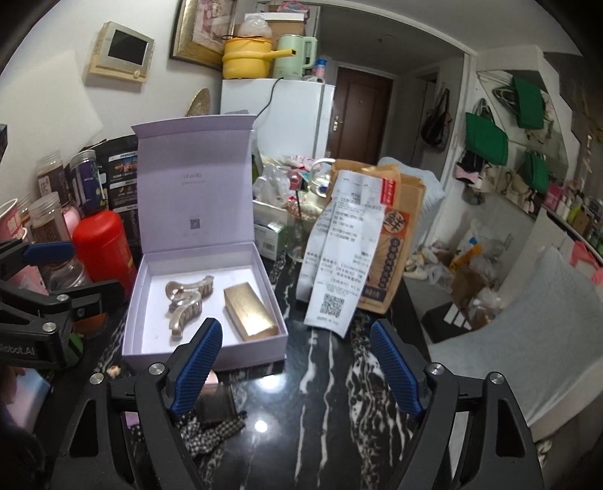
> How far do you reckon the point at x=431, y=89 is from the point at x=432, y=330?
(A) 583.9 cm
(B) 188.2 cm
(C) 400.4 cm
(D) 274.5 cm
D
> How far do you reckon the point at x=348, y=263 is from the point at x=428, y=433?
(A) 55.5 cm
(B) 16.7 cm
(C) 30.5 cm
(D) 101.1 cm
C
> How far do you reckon the point at x=209, y=425 is from the point at x=452, y=331?
(A) 266.0 cm
(B) 506.4 cm
(C) 139.7 cm
(D) 73.4 cm
C
> distance camera the point at x=452, y=331
(A) 111.1 cm
(B) 471.1 cm
(C) 228.8 cm
(D) 969.9 cm
A
> Need depth of the point at x=209, y=425 from the camera.
(A) 4.7 cm
(B) 9.7 cm
(C) 20.0 cm
(D) 41.1 cm
C
> What's the z-distance of the point at x=441, y=211 from the camera?
(A) 169.6 cm
(B) 809.0 cm
(C) 370.4 cm
(D) 77.6 cm
A
